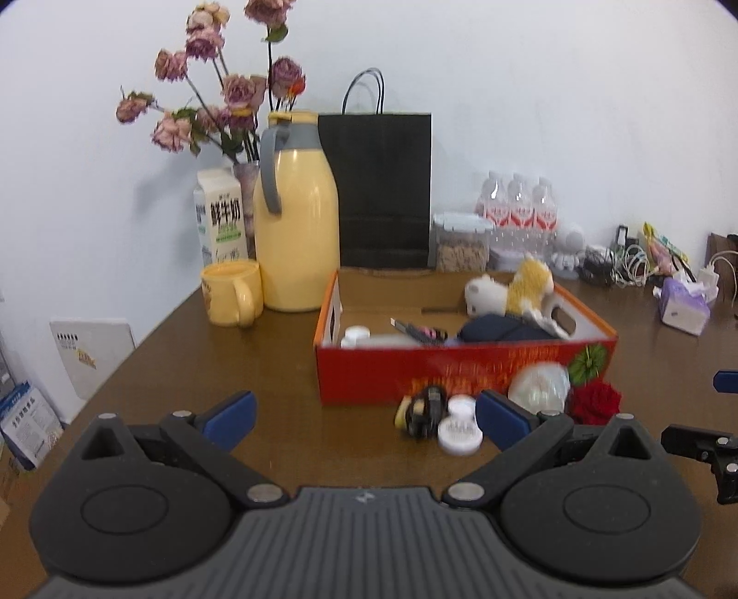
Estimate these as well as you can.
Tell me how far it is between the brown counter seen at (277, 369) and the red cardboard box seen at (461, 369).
The distance separating the brown counter seen at (277, 369) and the red cardboard box seen at (461, 369) is roughly 21.3 cm.
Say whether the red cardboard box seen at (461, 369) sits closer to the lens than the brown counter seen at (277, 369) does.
Yes
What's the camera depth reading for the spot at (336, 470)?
The distance between the camera and the spot at (336, 470) comes out to 25.9 cm.
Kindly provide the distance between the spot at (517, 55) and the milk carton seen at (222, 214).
The distance separating the spot at (517, 55) and the milk carton seen at (222, 214) is roughly 74.0 cm.
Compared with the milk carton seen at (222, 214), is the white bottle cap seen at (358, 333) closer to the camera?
Yes
